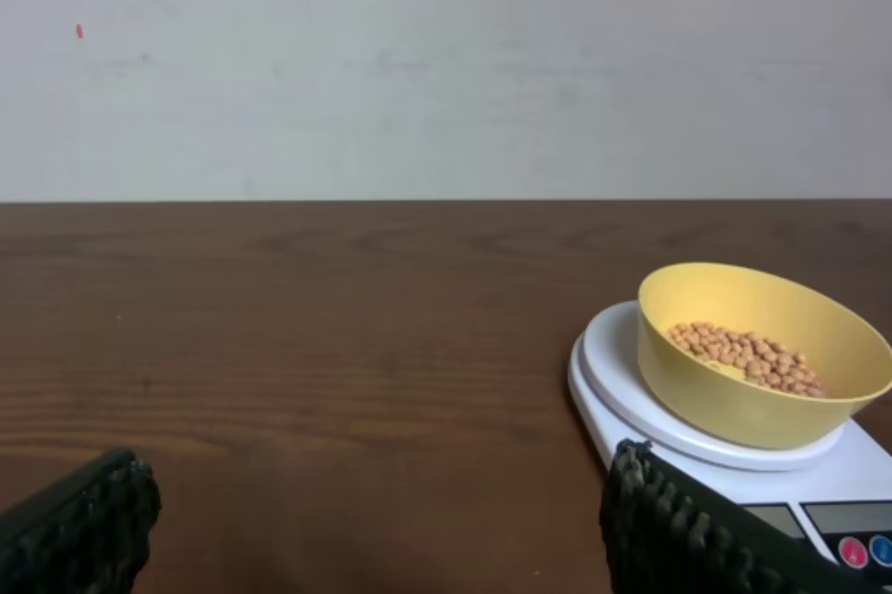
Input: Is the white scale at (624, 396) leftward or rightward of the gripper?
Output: Right.
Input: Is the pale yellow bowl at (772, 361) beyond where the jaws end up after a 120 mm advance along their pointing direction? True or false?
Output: True.
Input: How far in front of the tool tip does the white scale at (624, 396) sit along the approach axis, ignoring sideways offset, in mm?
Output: 180 mm.
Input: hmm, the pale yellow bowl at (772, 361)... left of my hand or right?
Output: Right.
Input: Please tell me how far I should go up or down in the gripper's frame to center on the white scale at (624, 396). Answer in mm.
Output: Down by 119 mm.
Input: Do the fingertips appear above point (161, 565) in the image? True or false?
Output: True.
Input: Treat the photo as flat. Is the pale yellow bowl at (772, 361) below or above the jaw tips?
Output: Above.
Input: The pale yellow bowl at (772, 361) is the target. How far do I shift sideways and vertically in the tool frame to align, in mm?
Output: Right by 221 mm and down by 107 mm.
